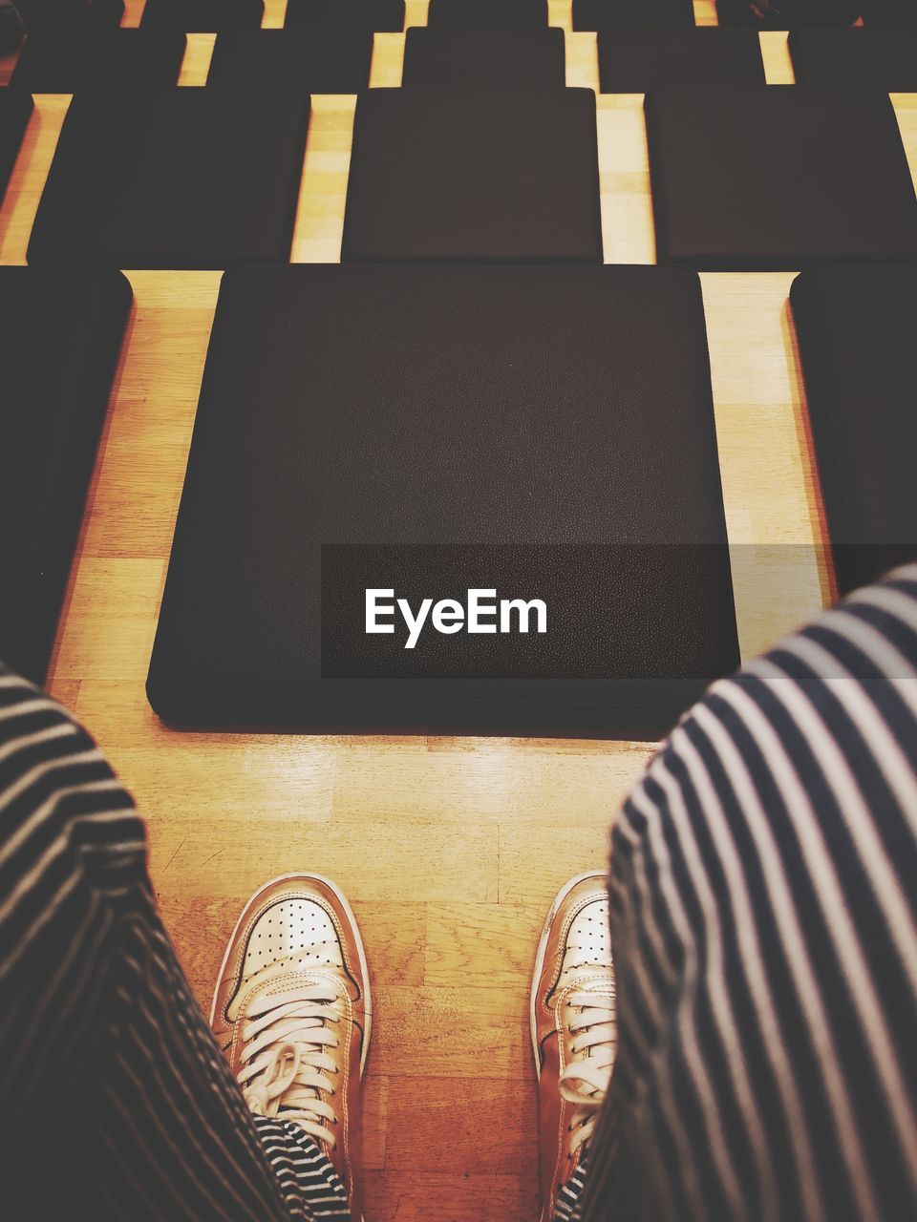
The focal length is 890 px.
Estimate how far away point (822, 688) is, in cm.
24.9
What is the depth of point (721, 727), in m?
0.27
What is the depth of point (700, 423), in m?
0.66
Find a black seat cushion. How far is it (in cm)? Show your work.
Pixel: (451, 498)
Opposite edges: (173, 548), (715, 465)
Size in the image = √((715 - 173)² + (548 - 465)²) = 548 px
Actual size ≈ 39.6 cm
Depth = focal length × actual size / size in the image = 890 × 39.6 / 548 = 64.3 cm
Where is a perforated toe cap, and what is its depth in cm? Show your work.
Pixel: (292, 937)
Opposite edges: (247, 945), (336, 930)
Size in the image = √((336 - 247)² + (945 - 930)²) = 90 px
Actual size ≈ 6.2 cm
Depth = focal length × actual size / size in the image = 890 × 6.2 / 90 = 61.3 cm
